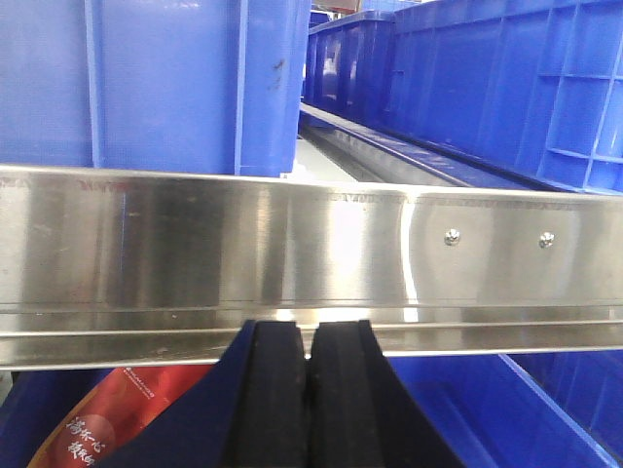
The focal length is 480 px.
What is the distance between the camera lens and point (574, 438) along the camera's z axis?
67.3cm

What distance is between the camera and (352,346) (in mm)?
95

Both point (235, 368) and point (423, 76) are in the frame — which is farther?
point (423, 76)

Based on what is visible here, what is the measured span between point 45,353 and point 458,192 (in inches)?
8.60

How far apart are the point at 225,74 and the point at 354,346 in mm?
183

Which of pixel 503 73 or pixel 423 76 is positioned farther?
pixel 423 76

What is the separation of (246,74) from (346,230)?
0.095 metres

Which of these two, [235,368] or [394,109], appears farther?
[394,109]

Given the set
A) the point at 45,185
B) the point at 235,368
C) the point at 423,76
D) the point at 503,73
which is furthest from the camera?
the point at 423,76

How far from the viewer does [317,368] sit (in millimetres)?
89

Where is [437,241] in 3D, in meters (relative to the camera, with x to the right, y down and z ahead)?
(0.074, 0.016, 0.260)

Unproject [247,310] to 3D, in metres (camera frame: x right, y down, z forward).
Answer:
(-0.027, 0.050, 0.246)

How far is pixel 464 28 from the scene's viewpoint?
456mm

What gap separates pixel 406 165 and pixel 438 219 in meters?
0.205

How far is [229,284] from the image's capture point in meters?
0.242

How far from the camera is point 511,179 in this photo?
0.400 metres

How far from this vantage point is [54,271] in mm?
223

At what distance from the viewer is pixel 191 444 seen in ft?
0.222

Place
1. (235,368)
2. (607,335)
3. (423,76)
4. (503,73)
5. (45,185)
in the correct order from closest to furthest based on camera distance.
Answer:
(235,368) < (45,185) < (607,335) < (503,73) < (423,76)

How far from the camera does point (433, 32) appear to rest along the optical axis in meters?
0.514

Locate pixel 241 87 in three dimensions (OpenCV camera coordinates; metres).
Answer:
(-0.030, -0.064, 0.245)

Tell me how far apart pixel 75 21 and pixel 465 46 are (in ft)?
1.176

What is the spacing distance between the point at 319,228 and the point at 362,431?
17.1 cm
